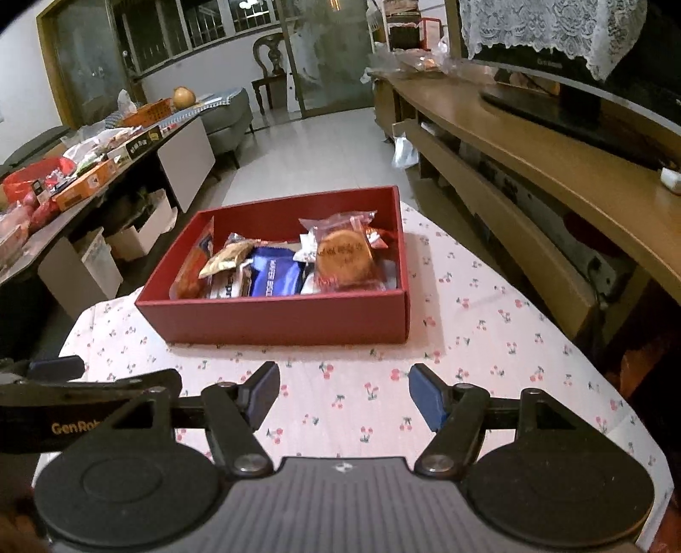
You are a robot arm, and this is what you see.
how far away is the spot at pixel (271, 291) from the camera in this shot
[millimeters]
331 mm.
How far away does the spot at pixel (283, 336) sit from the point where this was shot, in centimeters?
30.3 cm.
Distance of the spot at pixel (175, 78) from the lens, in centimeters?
267.3 cm.
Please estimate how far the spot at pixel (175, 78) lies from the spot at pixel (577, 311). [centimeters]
415.9 cm.
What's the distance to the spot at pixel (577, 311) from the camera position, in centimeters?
24.8 cm.
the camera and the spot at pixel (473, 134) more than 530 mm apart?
No.
